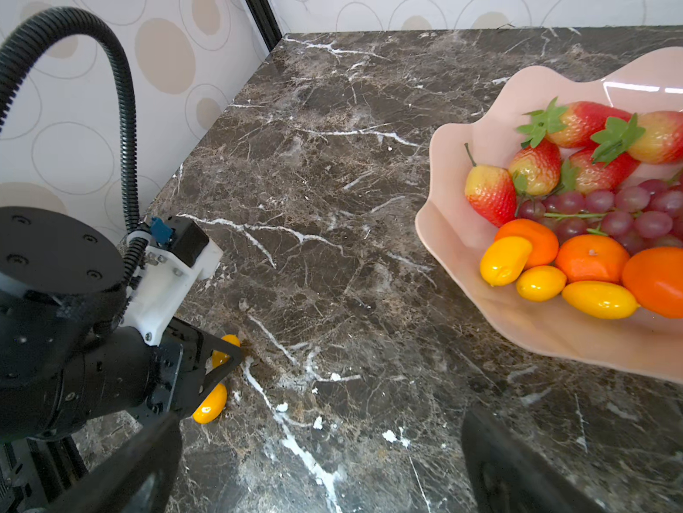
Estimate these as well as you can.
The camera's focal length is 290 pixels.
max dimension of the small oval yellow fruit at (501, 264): 3.9 cm.
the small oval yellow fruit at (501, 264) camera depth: 21.8 cm.
